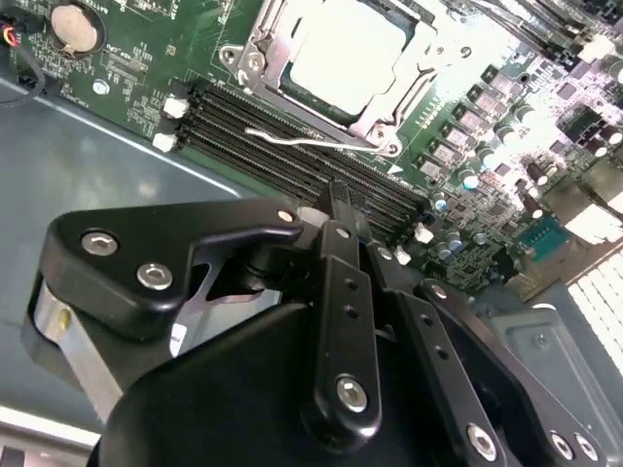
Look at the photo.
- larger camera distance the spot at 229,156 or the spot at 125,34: The spot at 229,156.
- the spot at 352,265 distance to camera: 104 millimetres.
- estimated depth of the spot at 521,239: 235 millimetres.
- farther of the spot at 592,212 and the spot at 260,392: The spot at 592,212.
